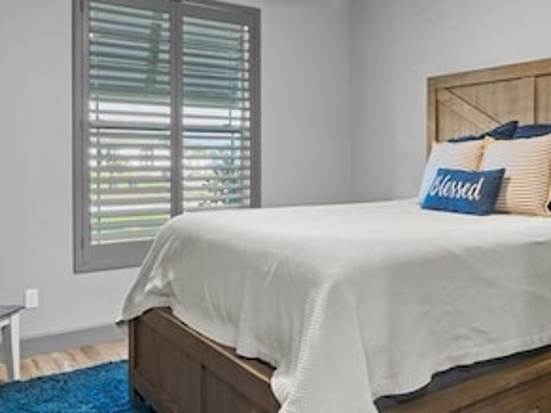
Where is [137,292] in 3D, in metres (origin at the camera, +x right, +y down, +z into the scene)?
(-0.62, 0.38, 2.89)

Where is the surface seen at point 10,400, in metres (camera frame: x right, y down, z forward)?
(-1.25, 0.92, 3.16)

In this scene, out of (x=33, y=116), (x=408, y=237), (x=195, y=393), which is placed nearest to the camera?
(x=408, y=237)

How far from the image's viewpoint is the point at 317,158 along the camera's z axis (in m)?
4.99

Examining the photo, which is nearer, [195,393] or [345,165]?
[195,393]

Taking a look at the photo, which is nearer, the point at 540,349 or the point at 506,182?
the point at 540,349

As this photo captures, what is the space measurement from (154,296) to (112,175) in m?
1.59

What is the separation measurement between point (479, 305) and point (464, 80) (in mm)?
2269

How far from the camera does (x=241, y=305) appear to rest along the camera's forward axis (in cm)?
210

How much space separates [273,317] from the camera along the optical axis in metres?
1.90

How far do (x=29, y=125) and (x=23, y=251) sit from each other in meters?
0.77

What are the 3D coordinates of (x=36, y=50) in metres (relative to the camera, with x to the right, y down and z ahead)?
(-1.47, -0.99, 3.85)

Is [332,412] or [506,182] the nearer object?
[332,412]

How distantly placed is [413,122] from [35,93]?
261 cm

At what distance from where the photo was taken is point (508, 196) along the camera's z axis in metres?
2.80

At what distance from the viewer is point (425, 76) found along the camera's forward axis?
432 cm

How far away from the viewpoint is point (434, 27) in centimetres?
420

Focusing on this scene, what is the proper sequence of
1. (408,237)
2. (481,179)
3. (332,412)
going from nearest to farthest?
1. (332,412)
2. (408,237)
3. (481,179)

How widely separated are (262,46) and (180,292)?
2656 mm

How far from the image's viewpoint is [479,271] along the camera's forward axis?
1987 millimetres

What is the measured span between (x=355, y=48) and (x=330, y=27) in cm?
28

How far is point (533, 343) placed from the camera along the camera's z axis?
6.96 ft

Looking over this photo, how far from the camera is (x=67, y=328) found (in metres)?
4.07
